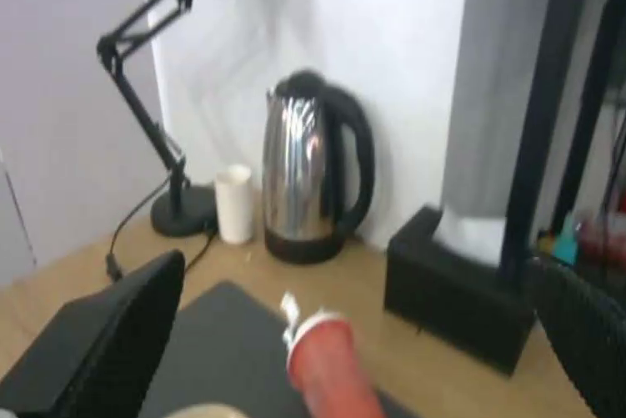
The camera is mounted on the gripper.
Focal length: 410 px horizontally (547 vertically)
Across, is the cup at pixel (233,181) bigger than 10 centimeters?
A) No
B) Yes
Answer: A) No
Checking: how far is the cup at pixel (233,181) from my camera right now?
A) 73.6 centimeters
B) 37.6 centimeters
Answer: A) 73.6 centimeters
